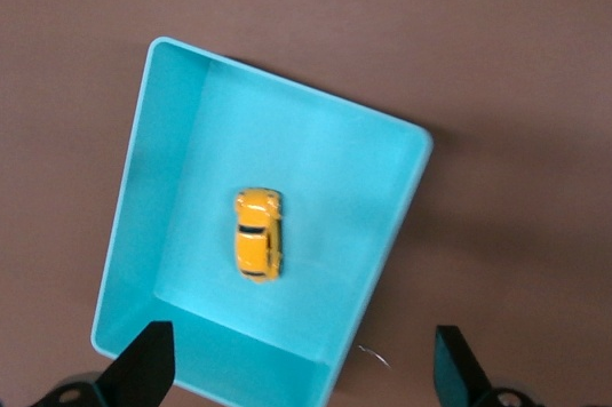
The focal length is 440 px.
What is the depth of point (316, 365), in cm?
51.1
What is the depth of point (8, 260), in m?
0.56
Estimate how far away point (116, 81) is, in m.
0.49
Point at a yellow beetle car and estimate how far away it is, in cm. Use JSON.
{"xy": [256, 204], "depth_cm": 46.6}
